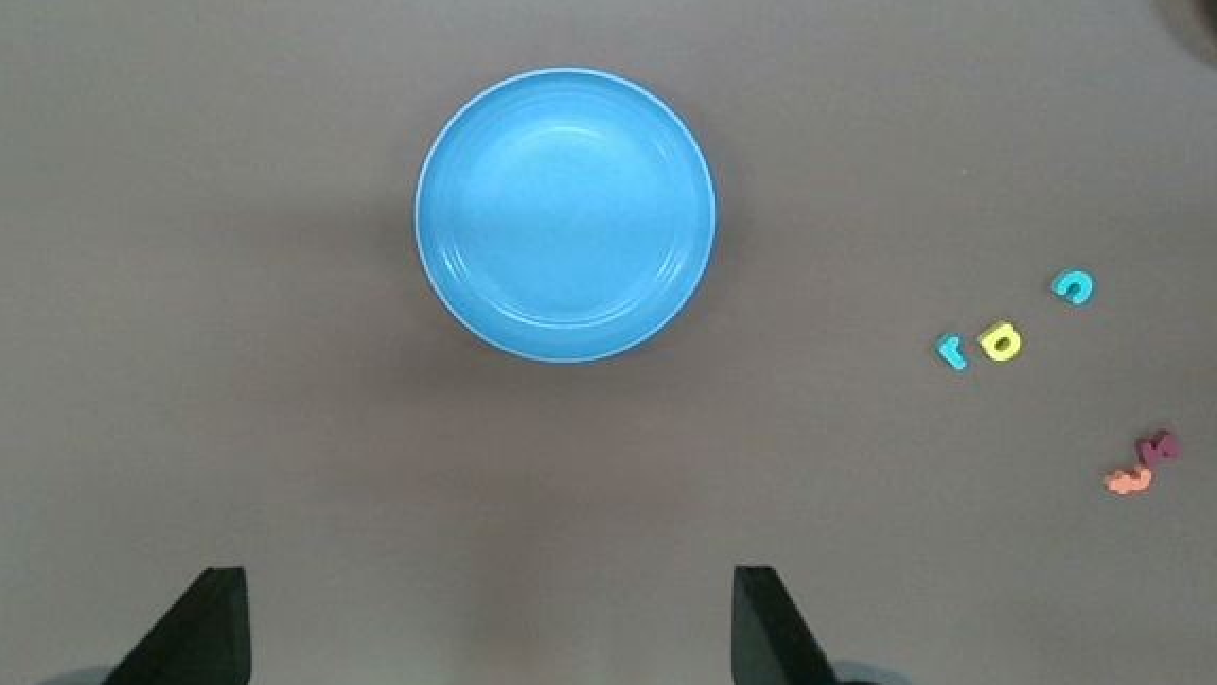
1. How about the blue plate, does it exceed 10 cm across?
[A] No
[B] Yes
[B] Yes
2. Looking at this photo, what's the depth of the blue plate?
[A] 94.8 cm
[B] 32.5 cm
[C] 55.5 cm
[D] 19.1 cm
[C] 55.5 cm
